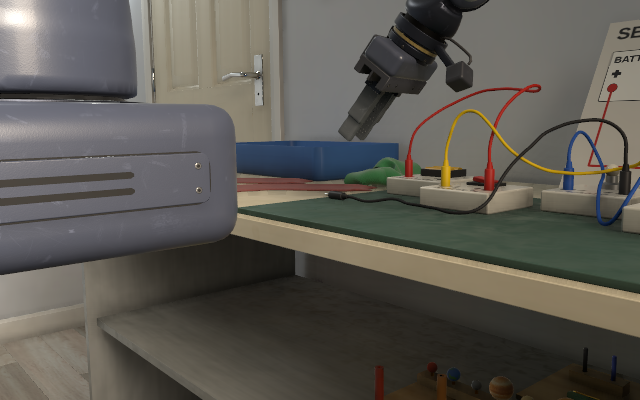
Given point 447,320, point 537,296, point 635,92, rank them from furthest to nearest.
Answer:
point 447,320 > point 635,92 > point 537,296

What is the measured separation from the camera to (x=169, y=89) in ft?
7.344

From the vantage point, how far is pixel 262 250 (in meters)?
1.607

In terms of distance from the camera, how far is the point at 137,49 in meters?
2.408

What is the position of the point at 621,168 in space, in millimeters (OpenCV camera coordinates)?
(356, -37, 700)

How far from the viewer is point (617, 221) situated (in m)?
0.642

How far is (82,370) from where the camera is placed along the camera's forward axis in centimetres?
214.4

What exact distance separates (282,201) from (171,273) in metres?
0.643

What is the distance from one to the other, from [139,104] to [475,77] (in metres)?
0.998

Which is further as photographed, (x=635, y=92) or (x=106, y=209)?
(x=635, y=92)

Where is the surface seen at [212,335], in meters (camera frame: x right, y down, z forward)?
(-0.219, 0.276, 1.210)

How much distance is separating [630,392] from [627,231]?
474mm

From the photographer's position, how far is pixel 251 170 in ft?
4.473

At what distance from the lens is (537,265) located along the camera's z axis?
0.458 metres

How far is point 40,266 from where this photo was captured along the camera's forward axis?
0.914ft

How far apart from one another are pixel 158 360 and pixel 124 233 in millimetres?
863

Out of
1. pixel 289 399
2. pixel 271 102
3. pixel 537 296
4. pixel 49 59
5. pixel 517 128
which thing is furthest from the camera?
pixel 271 102

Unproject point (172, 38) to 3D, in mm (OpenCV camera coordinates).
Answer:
(-543, -595, 2186)

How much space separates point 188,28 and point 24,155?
6.368 ft

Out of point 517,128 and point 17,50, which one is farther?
point 517,128

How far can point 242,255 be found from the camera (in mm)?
1566

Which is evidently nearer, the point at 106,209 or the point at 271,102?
the point at 106,209

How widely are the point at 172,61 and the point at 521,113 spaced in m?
1.472
